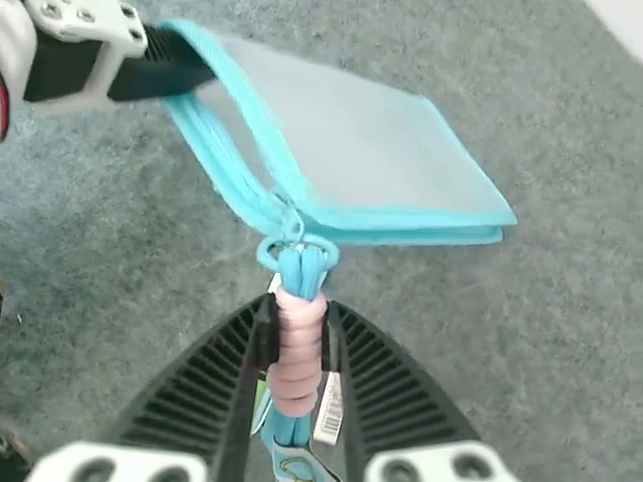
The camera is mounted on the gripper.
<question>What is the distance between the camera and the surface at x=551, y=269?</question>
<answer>roughly 351 mm</answer>
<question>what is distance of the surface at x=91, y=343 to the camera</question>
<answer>roughly 287 mm</answer>
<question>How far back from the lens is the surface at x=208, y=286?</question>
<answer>roughly 305 mm</answer>
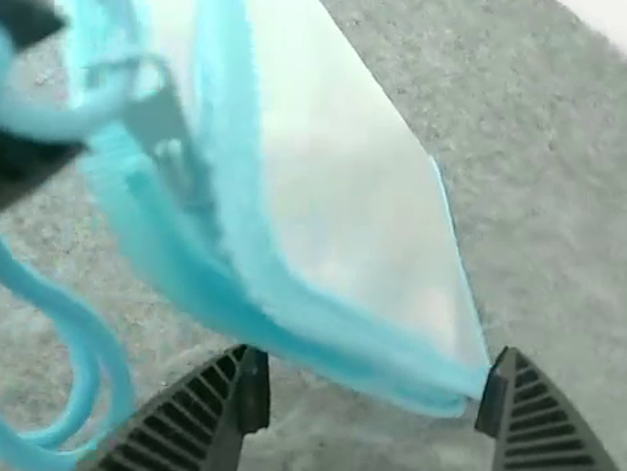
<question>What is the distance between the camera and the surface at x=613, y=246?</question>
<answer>roughly 296 mm</answer>
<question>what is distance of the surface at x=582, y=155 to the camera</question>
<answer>roughly 323 mm</answer>
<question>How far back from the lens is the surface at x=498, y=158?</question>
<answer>roughly 315 mm</answer>
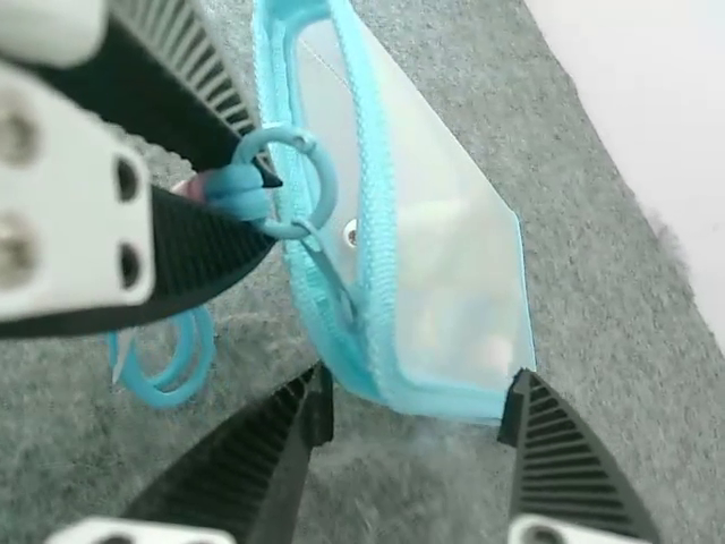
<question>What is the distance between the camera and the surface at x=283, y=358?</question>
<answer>roughly 230 mm</answer>
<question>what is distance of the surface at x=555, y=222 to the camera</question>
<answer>roughly 329 mm</answer>
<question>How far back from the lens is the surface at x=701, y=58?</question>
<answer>roughly 318 mm</answer>
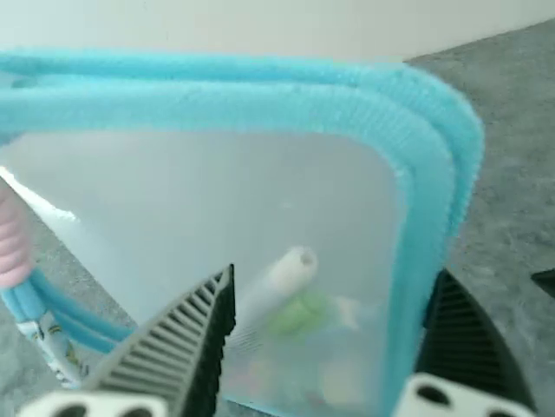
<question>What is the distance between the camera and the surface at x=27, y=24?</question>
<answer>roughly 322 mm</answer>
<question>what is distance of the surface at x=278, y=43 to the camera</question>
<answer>roughly 386 mm</answer>
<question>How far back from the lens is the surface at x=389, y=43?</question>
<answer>roughly 408 mm</answer>
